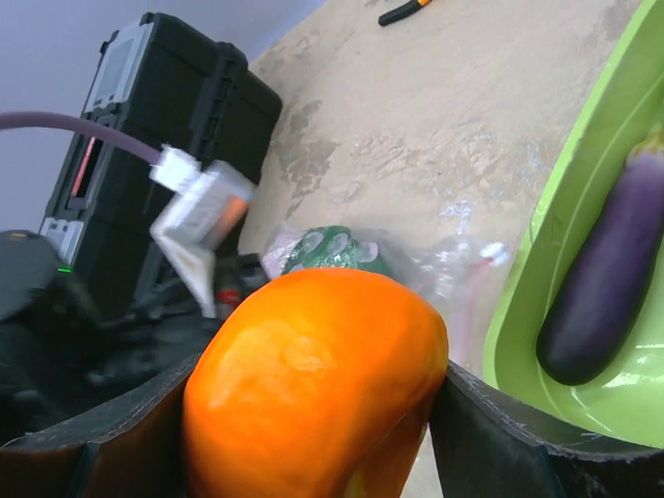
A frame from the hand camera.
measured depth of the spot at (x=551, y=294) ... 13.1 inches
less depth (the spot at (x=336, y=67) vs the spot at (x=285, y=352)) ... the spot at (x=285, y=352)
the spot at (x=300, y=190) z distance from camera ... 23.5 inches
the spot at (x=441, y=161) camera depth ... 18.5 inches
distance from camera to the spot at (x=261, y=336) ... 3.9 inches
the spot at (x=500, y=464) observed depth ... 3.3 inches
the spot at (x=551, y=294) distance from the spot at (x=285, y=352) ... 11.5 inches
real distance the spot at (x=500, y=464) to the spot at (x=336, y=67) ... 24.1 inches
